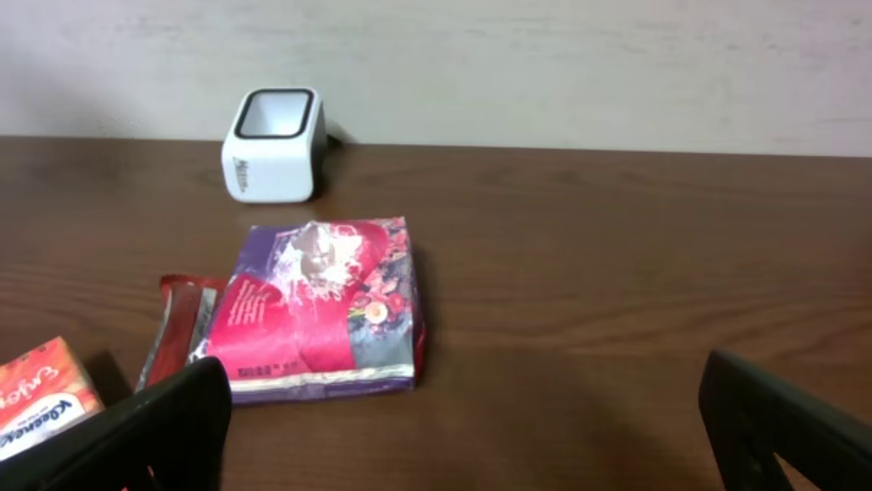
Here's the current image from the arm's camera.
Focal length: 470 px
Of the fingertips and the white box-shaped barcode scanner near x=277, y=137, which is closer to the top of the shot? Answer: the white box-shaped barcode scanner near x=277, y=137
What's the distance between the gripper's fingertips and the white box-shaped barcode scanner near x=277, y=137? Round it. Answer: approx 0.42 m
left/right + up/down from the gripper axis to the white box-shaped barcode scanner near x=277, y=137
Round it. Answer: left: 0.18 m / down: 0.04 m
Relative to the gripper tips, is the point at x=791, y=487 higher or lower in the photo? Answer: lower
